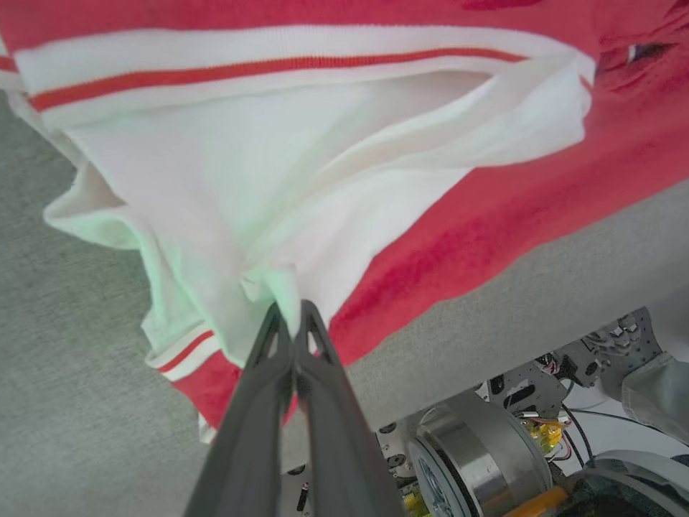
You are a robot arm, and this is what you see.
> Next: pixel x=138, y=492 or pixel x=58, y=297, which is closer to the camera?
Pixel x=58, y=297.
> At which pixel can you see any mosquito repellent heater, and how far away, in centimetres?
Can't see any mosquito repellent heater.
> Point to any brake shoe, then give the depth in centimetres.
Not in view.
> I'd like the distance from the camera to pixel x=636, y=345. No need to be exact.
68 cm.
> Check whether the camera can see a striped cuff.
Yes.
